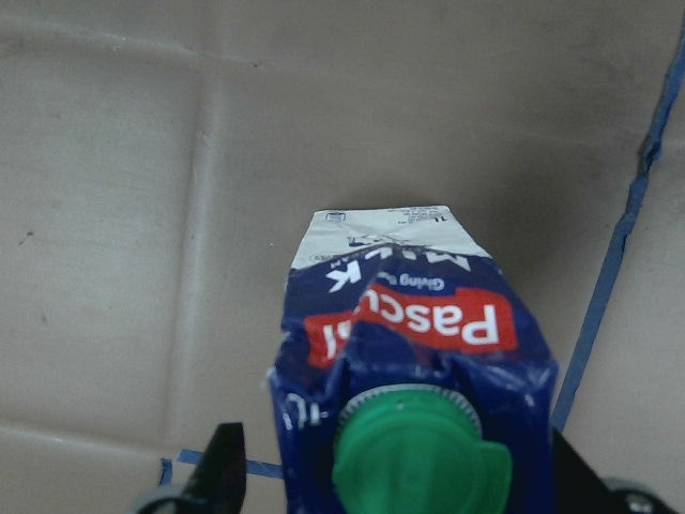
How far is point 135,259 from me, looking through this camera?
~285 mm
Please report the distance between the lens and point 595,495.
~110 mm
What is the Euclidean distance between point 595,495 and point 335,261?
~93 mm
